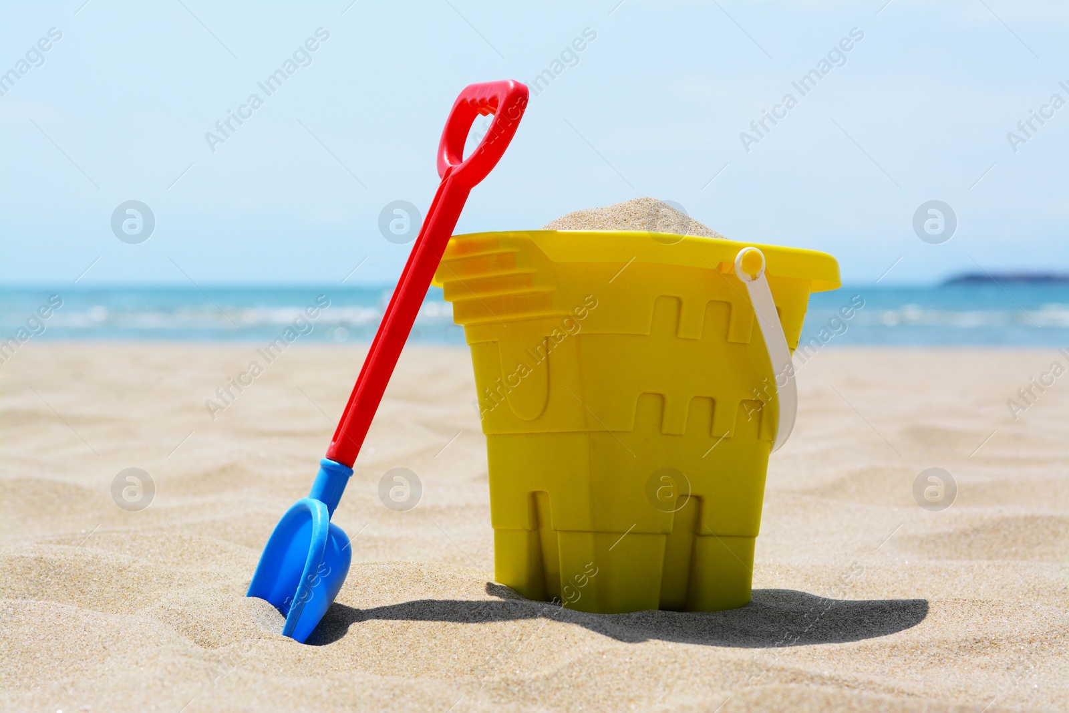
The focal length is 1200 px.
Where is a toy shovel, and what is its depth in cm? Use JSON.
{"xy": [306, 525], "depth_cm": 66.0}
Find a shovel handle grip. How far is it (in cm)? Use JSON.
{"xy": [430, 247], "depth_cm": 64.2}
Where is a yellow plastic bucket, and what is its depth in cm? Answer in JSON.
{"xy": [625, 407], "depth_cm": 64.0}
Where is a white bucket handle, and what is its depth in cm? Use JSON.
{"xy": [771, 341], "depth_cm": 64.4}
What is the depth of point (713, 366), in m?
0.649
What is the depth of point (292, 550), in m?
0.665
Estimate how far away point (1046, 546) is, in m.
0.845
